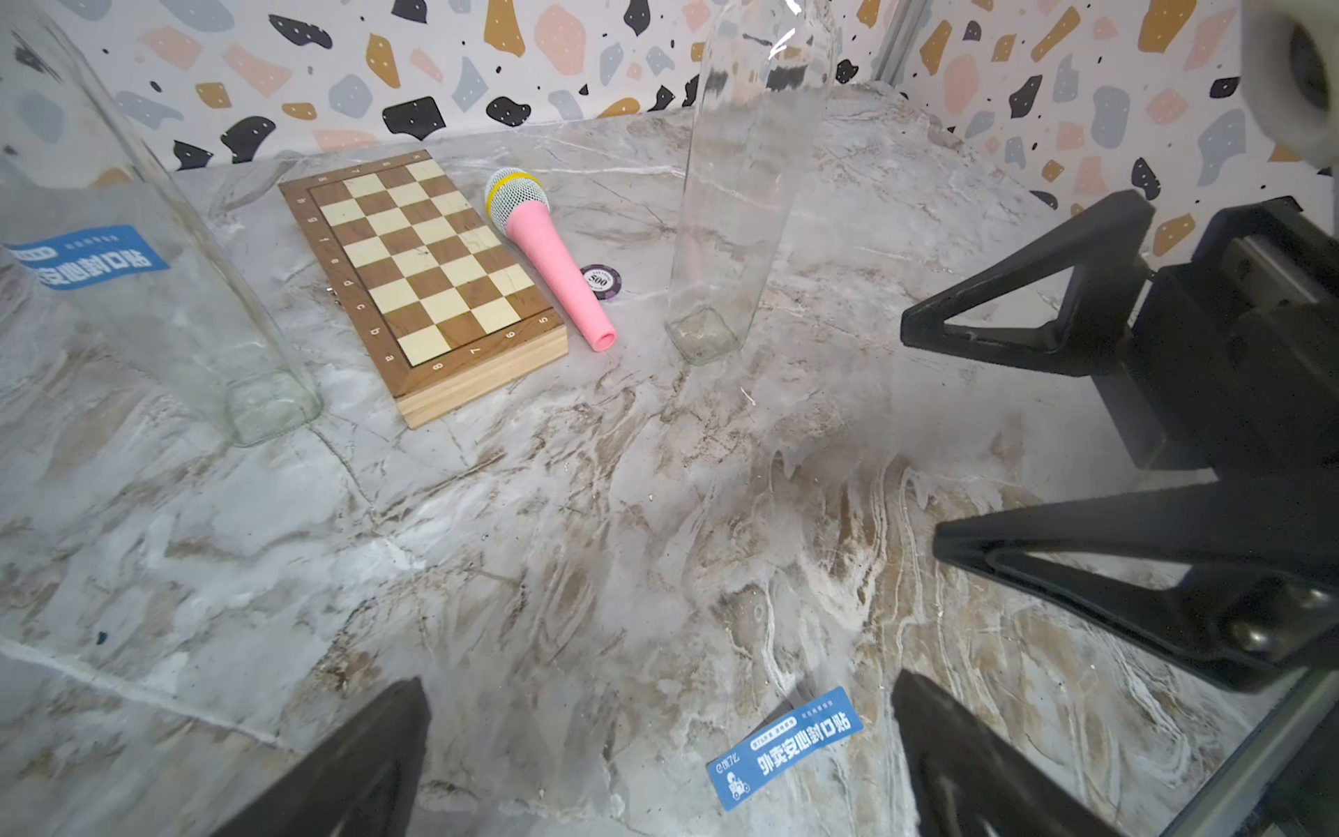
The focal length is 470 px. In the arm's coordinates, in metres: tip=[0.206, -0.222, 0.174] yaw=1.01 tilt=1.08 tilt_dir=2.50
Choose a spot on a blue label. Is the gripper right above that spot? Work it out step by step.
Blue label: at (825, 722)
Going straight down, the gripper lands at: (615, 748)
Offset right in the picture ~ 0.111 m
Offset up in the picture ~ 0.011 m
Picture right, in the arm's axes = (cos(yaw), sin(yaw)) = (cos(1.01), sin(1.01)) = (0.532, 0.847)
Picture up, in the arm's axes = (-sin(yaw), cos(yaw)) = (-0.847, 0.532)
Move = offset right * picture right + offset up * picture up = 0.111 * (0.532, 0.847) + 0.011 * (-0.847, 0.532) = (0.050, 0.100) m
Goal = tip + move = (0.206, -0.222) + (0.050, 0.100) = (0.256, -0.122) m
Distance to move = sqrt(0.050**2 + 0.100**2) = 0.112 m
Lined up (within 0.02 m)? 0.112 >= 0.02, so no
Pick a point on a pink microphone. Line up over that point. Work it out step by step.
Pink microphone: at (518, 201)
Going straight down, the gripper lands at: (615, 748)
Offset right in the picture ~ -0.098 m
Offset up in the picture ~ 0.344 m
Picture right, in the arm's axes = (cos(yaw), sin(yaw)) = (cos(1.01), sin(1.01)) = (0.532, 0.847)
Picture up, in the arm's axes = (-sin(yaw), cos(yaw)) = (-0.847, 0.532)
Move = offset right * picture right + offset up * picture up = -0.098 * (0.532, 0.847) + 0.344 * (-0.847, 0.532) = (-0.344, 0.100) m
Goal = tip + move = (0.206, -0.222) + (-0.344, 0.100) = (-0.138, -0.122) m
Distance to move = sqrt((-0.344)**2 + 0.100**2) = 0.358 m
Already lined up (within 0.02 m)? 0.358 >= 0.02, so no
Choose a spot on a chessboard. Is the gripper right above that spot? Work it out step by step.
Chessboard: at (457, 323)
Going straight down, the gripper lands at: (615, 748)
Offset right in the picture ~ -0.121 m
Offset up in the picture ~ 0.228 m
Picture right, in the arm's axes = (cos(yaw), sin(yaw)) = (cos(1.01), sin(1.01)) = (0.532, 0.847)
Picture up, in the arm's axes = (-sin(yaw), cos(yaw)) = (-0.847, 0.532)
Move = offset right * picture right + offset up * picture up = -0.121 * (0.532, 0.847) + 0.228 * (-0.847, 0.532) = (-0.257, 0.019) m
Goal = tip + move = (0.206, -0.222) + (-0.257, 0.019) = (-0.051, -0.203) m
Distance to move = sqrt((-0.257)**2 + 0.019**2) = 0.258 m
Lined up (within 0.02 m)? 0.258 >= 0.02, so no
